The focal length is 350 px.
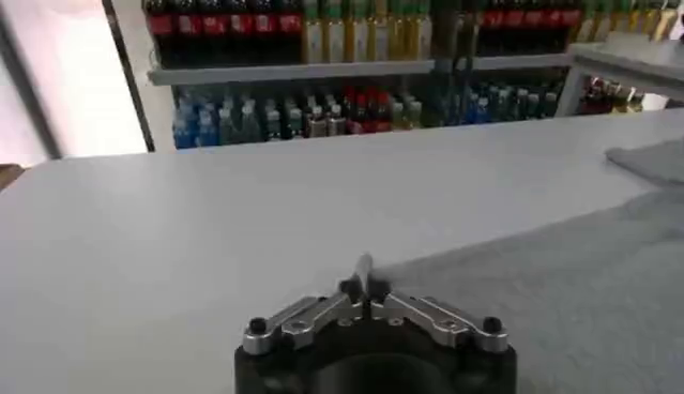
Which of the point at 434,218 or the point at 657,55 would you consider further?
the point at 657,55

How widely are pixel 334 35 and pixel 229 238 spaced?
97.9cm

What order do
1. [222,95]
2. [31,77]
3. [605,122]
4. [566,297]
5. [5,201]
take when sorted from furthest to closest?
[31,77], [222,95], [605,122], [5,201], [566,297]

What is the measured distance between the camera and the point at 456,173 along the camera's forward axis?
35.8 centimetres

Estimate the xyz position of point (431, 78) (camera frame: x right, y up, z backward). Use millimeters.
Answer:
(313, 411, -1232)

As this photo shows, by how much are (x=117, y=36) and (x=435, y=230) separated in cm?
97.1

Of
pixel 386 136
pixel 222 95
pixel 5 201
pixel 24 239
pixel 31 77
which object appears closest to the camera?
pixel 24 239

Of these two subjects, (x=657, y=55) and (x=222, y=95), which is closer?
(x=657, y=55)

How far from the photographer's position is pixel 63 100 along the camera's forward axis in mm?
1598

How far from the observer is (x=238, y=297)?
0.217 meters

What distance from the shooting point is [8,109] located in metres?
1.575

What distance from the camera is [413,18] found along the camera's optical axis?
3.680 feet

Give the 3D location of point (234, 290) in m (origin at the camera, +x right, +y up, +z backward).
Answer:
(-0.067, -0.059, -0.221)

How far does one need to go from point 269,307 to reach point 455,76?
1.094 m

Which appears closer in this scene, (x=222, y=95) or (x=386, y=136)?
(x=386, y=136)

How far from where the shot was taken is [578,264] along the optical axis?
243 mm

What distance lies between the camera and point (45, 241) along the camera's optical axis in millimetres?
260

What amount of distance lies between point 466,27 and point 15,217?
112.2 centimetres

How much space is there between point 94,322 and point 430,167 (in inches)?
12.06

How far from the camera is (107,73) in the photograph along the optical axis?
5.202 ft

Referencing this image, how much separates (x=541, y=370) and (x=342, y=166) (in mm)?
249

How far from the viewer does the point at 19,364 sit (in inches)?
6.96

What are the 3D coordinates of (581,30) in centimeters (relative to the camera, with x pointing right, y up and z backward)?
(85.8, 59.6, -126.0)
